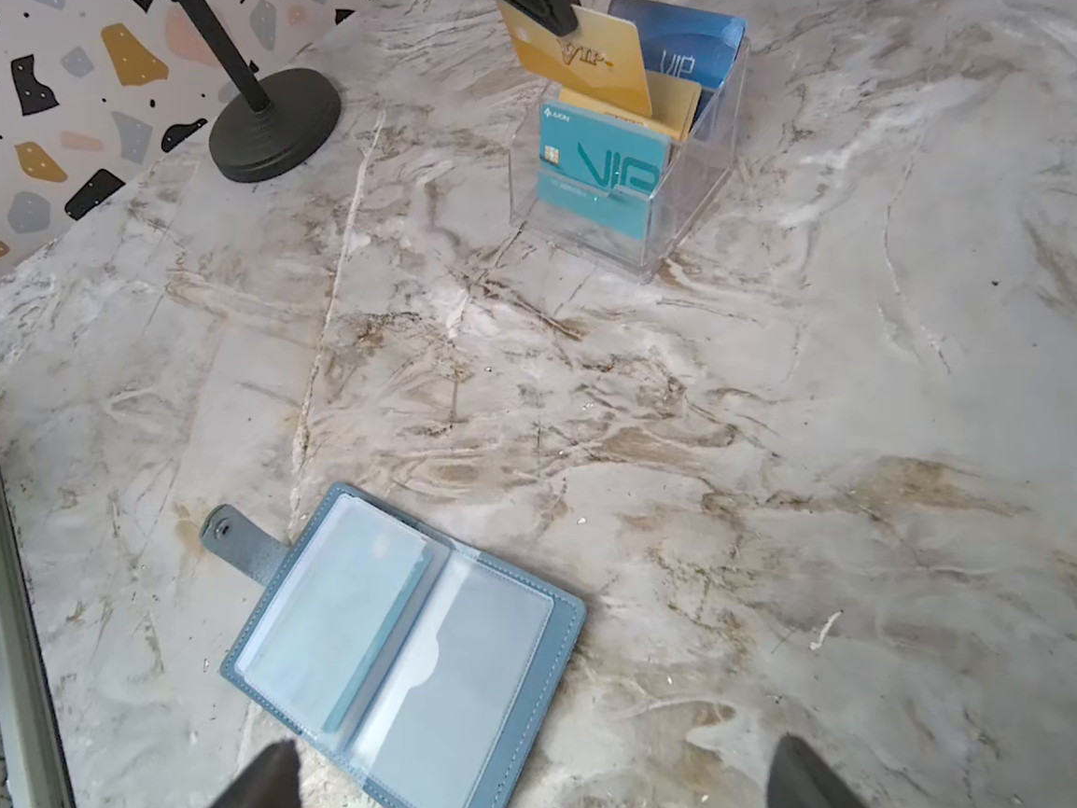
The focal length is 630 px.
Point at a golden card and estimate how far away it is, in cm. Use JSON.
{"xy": [587, 61], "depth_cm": 31.3}
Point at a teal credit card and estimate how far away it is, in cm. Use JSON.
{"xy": [606, 158], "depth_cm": 34.5}
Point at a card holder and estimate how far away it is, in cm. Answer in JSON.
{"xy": [400, 647], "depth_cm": 28.1}
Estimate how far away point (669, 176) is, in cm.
33.1
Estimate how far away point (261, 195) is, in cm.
49.2
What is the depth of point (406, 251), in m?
0.418
